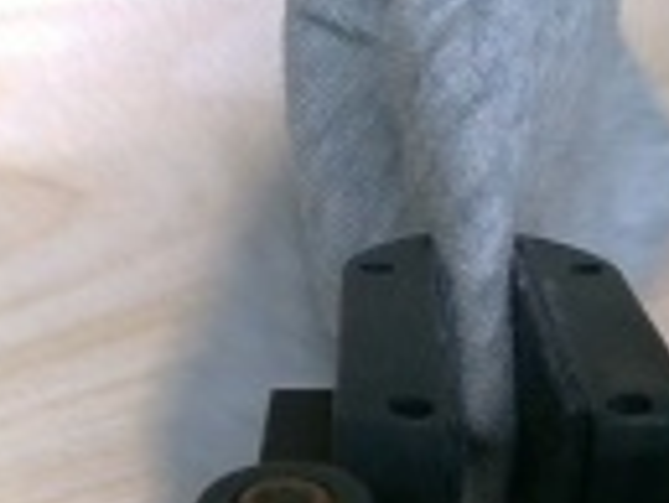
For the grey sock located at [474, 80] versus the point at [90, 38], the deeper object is the point at [90, 38].
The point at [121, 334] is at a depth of 17 centimeters.
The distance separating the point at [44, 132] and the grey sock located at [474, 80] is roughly 8 centimeters.
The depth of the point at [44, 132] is 17 centimeters.
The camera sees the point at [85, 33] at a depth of 17 centimeters.
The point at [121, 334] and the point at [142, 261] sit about 1 centimeter from each other.
